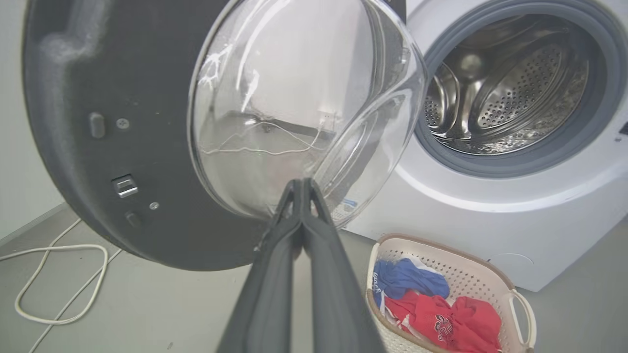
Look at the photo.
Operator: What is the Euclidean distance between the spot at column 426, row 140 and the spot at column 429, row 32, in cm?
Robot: 22 centimetres.
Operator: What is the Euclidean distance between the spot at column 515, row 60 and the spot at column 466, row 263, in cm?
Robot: 62 centimetres.
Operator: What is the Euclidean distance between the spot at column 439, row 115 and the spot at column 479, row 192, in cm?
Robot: 40 centimetres.
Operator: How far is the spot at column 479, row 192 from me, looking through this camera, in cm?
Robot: 54 centimetres.
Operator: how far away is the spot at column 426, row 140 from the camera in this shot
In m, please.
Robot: 0.53 metres.
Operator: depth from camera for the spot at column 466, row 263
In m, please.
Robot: 0.56 metres.
